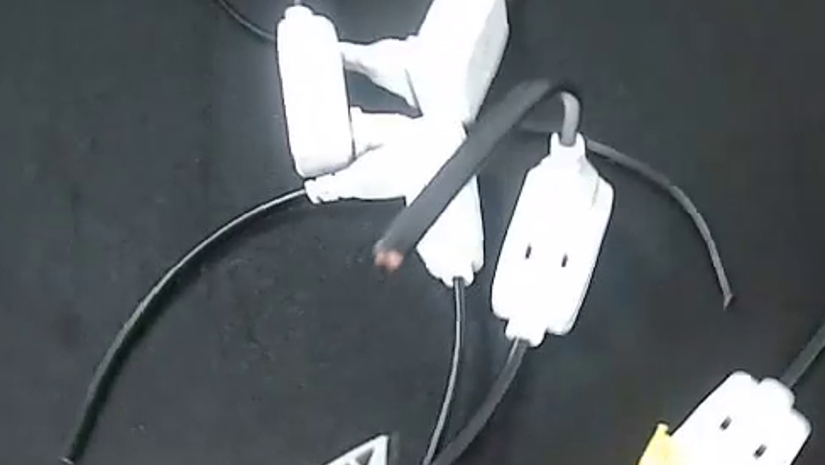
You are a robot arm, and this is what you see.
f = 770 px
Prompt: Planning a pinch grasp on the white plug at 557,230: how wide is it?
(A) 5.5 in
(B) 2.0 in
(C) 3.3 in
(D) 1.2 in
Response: D

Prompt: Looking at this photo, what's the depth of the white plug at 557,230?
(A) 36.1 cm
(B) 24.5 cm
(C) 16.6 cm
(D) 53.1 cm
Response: B

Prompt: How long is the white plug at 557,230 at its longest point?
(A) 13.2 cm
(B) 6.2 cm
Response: B

